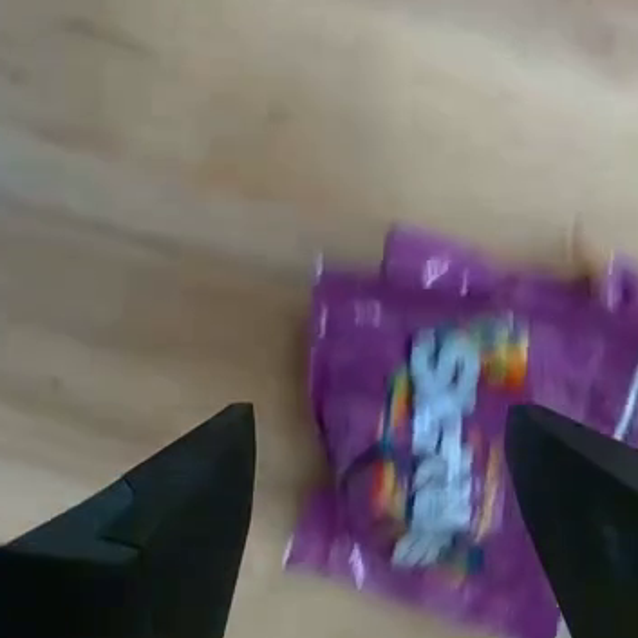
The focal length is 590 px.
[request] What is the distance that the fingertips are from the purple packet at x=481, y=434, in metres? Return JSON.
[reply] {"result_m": 0.03}
